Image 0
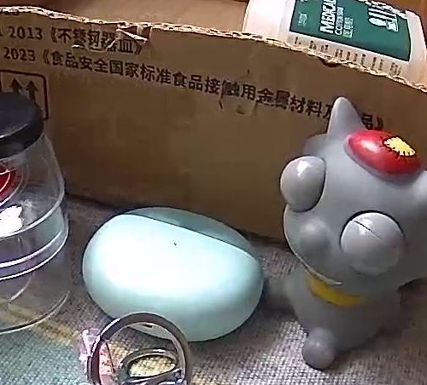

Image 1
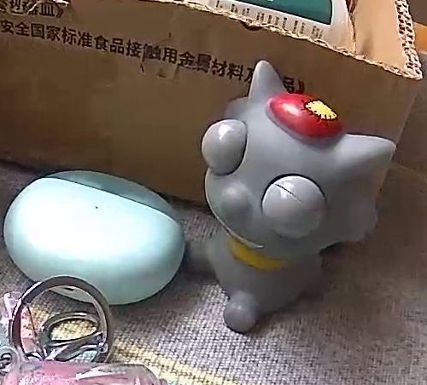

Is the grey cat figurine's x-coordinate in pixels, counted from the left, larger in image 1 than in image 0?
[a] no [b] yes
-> a
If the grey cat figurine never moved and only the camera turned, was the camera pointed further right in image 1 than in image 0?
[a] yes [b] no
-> a
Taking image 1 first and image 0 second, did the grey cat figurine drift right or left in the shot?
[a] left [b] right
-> b
